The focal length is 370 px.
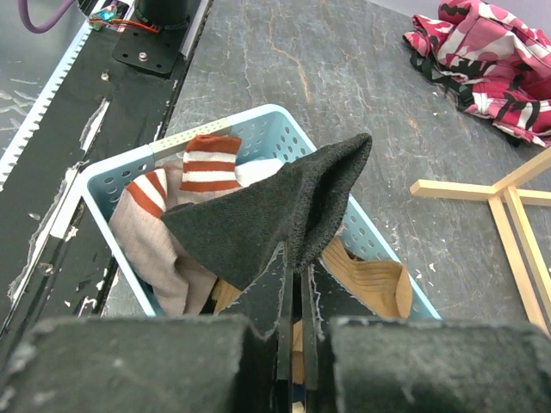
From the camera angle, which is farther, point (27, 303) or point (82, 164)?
point (82, 164)

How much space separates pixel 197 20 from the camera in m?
0.53

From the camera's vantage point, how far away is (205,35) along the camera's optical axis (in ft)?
1.73

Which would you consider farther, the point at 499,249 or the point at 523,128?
the point at 523,128

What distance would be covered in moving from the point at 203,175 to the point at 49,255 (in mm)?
156

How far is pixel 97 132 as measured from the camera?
416 mm

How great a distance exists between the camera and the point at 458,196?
0.51 meters

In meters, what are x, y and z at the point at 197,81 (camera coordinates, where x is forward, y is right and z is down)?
(0.488, -0.099, -0.161)

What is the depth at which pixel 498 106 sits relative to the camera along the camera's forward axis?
57.6cm

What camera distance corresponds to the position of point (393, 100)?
1.871 feet

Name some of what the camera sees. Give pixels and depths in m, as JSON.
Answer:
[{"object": "red-white striped cuff", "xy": [198, 168], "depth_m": 0.355}, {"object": "tan sock", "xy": [370, 288], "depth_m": 0.357}]

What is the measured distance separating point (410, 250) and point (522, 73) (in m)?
0.40

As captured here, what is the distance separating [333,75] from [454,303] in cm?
36.4

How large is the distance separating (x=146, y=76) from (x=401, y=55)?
0.42 m

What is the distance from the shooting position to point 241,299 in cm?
8.9

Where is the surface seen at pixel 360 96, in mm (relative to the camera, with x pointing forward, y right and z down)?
(555, 129, -166)

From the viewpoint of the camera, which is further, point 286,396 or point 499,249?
point 499,249

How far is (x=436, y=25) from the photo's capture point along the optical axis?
60.7 centimetres
